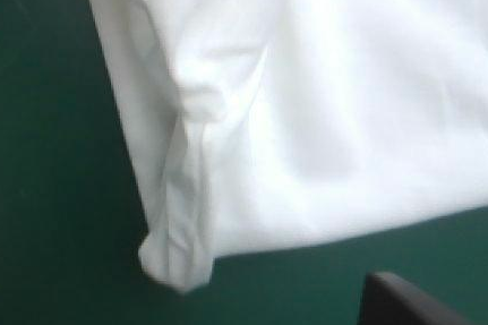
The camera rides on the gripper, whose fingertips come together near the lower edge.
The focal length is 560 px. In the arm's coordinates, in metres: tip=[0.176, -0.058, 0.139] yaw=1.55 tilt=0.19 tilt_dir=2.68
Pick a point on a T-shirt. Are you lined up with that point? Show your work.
T-shirt: at (178, 263)
Where the gripper would land: (151, 235)
Offset right in the picture ≈ 0.007 m
Offset up in the picture ≈ -0.008 m
Picture right, in the arm's axes = (cos(yaw), sin(yaw)) = (cos(1.55), sin(1.55)) = (0.021, 1.000)
Picture up, in the arm's axes = (-sin(yaw), cos(yaw)) = (-1.000, 0.021)
Move = offset right × picture right + offset up × picture up = 0.007 × (0.021, 1.000) + (-0.008) × (-1.000, 0.021) = (0.008, 0.007) m
New position = tip + move = (0.176, -0.058) + (0.008, 0.007) = (0.184, -0.051) m
Length of the move = √(0.008² + 0.007²) = 0.011 m
Lined up (within 0.02 m)? 0.011 < 0.02, so yes
